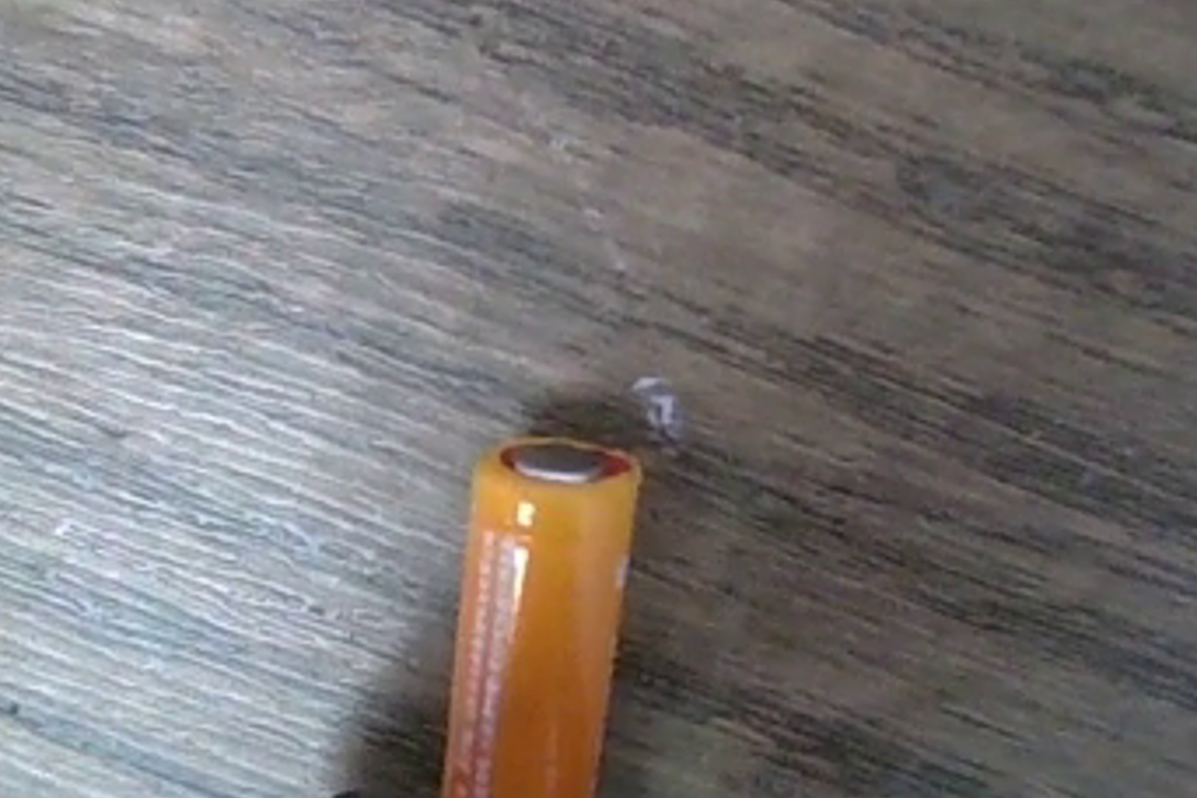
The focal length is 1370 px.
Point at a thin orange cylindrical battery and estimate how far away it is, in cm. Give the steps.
Location: (530, 740)
Edges: (445, 741), (601, 761)
Size in pixels = √((601 - 445)² + (761 - 741)²) = 157 px
Real size ≈ 1.0 cm
Depth = focal length · real size / size in pixels = 1370 · 1.0 / 157 = 8.7 cm
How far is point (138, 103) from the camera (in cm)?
8.8
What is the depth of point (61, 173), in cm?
9.0
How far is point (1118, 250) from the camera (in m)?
0.082
